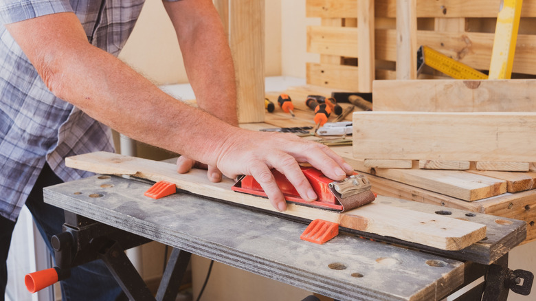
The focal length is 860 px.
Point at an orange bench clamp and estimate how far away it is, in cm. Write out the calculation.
Pixel: (320, 231)
Edge pixels: (299, 236), (338, 227)
Apparent size = √((338 − 299)² + (236 − 227)²) = 40 px
Real size ≈ 5.5 cm
Depth = focal length × real size ÷ apparent size = 860 × 5.5 ÷ 40 = 118.2 cm
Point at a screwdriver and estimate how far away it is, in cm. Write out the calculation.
Pixel: (319, 111)
Edge pixels: (311, 97), (324, 123)
Apparent size = √((324 − 311)² + (123 − 97)²) = 29 px
Real size ≈ 7.0 cm
Depth = focal length × real size ÷ apparent size = 860 × 7.0 ÷ 29 = 207.6 cm
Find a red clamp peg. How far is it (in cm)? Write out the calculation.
Pixel: (161, 190)
Edge pixels: (143, 194), (174, 186)
Apparent size = √((174 − 143)² + (194 − 186)²) = 32 px
Real size ≈ 5.1 cm
Depth = focal length × real size ÷ apparent size = 860 × 5.1 ÷ 32 = 137.1 cm
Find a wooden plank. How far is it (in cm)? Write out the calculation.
Pixel: (350, 220)
Edge pixels: (69, 159), (481, 238)
Apparent size = √((481 − 69)² + (238 − 159)²) = 420 px
Real size ≈ 58.4 cm
Depth = focal length × real size ÷ apparent size = 860 × 58.4 ÷ 420 = 119.6 cm
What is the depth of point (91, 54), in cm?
134.2
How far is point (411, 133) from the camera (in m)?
1.506
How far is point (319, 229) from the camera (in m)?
1.194
